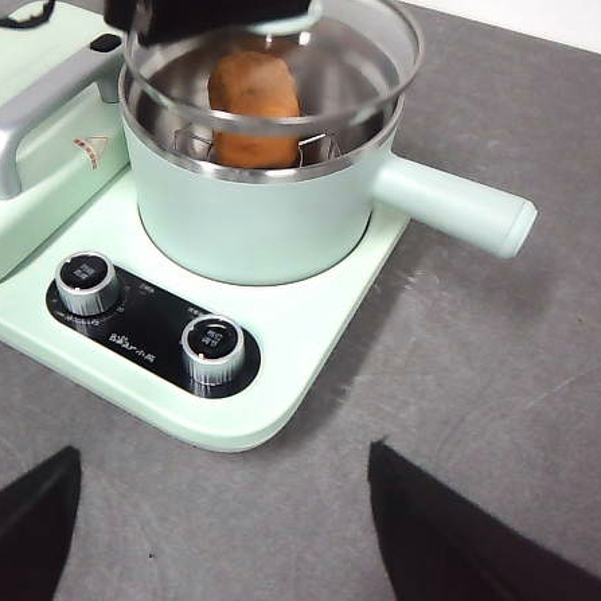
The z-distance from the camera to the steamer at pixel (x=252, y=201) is 31 cm.
